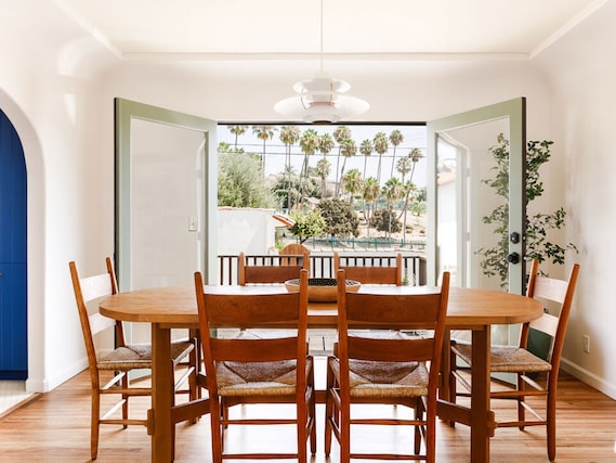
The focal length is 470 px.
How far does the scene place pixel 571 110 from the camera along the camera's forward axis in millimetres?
3587

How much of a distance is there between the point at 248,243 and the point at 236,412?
299 inches

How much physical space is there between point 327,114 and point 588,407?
8.05 ft

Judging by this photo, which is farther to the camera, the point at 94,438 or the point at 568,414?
the point at 568,414

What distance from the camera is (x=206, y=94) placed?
13.5ft

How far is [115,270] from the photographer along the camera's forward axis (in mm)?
3398

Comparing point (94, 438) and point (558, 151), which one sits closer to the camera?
point (94, 438)

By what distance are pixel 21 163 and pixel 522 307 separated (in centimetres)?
345

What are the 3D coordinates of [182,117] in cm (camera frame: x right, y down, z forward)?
(-100, -90, 374)

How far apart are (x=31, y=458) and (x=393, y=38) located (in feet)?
11.1

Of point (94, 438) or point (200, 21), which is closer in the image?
point (94, 438)

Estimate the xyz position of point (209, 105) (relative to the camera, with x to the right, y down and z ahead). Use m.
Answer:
(-0.86, -1.10, 4.11)

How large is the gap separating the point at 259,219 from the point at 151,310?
27.3 ft

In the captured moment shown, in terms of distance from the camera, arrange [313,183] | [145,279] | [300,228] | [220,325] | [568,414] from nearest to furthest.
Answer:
1. [220,325]
2. [568,414]
3. [145,279]
4. [300,228]
5. [313,183]

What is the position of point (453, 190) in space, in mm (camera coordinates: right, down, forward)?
(1179, -334, 3768)

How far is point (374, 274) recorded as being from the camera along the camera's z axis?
9.46 feet

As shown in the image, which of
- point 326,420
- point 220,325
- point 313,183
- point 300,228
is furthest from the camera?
point 313,183

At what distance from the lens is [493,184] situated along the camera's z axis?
352 centimetres

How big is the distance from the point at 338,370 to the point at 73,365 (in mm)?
2499

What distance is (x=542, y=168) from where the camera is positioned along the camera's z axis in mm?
3845

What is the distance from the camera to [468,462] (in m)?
2.25

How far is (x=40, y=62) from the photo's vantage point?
3.21 meters

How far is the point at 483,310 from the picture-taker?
78.4 inches
